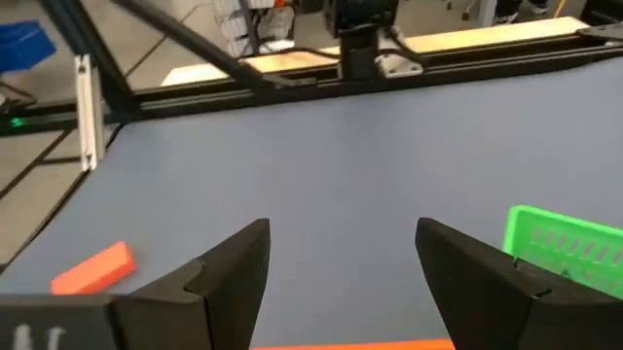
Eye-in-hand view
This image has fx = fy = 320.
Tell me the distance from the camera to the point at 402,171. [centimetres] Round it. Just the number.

32

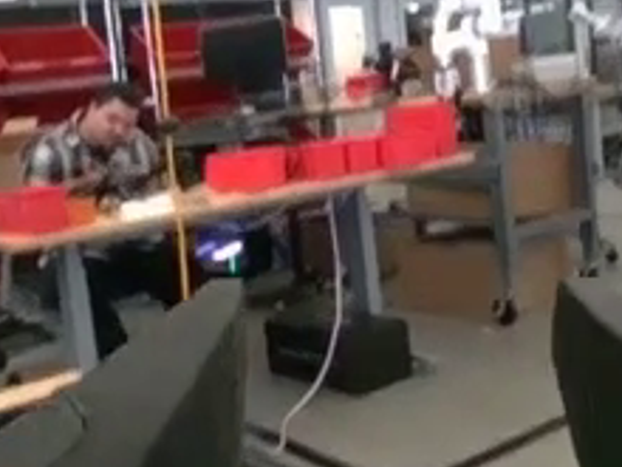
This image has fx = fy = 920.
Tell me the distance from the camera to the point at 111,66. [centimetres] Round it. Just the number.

393

